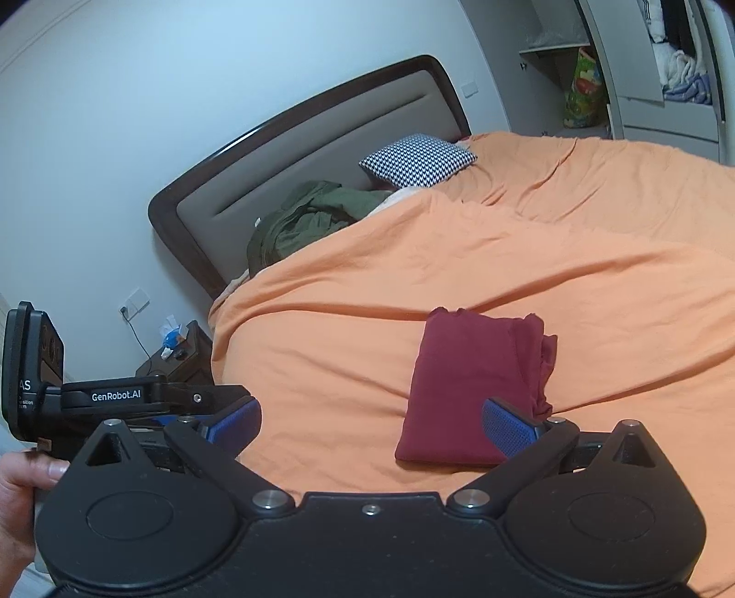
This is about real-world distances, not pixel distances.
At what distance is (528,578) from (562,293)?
1.970 feet

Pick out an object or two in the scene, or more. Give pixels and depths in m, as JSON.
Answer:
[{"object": "nightstand", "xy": [177, 352], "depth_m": 1.422}]

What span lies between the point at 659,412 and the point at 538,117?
2.953 metres

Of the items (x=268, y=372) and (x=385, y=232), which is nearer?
(x=268, y=372)

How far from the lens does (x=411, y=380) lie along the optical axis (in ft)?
1.853

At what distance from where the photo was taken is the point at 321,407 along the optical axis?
54.7 cm

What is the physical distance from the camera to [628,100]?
1.566 meters

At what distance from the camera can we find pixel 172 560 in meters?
0.035

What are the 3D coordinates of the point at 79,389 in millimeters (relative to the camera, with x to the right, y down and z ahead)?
(-170, 43, 143)

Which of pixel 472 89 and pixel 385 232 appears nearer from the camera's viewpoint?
pixel 385 232

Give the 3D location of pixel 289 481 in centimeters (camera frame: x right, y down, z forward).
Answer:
(-12.4, 25.0, 46.7)

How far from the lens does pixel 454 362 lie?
520 mm

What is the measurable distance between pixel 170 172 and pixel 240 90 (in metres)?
0.531

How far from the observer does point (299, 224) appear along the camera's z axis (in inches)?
50.08

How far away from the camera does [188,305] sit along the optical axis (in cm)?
160.5

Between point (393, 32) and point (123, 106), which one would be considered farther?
point (393, 32)

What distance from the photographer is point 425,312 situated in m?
0.648

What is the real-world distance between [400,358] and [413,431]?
0.504 feet
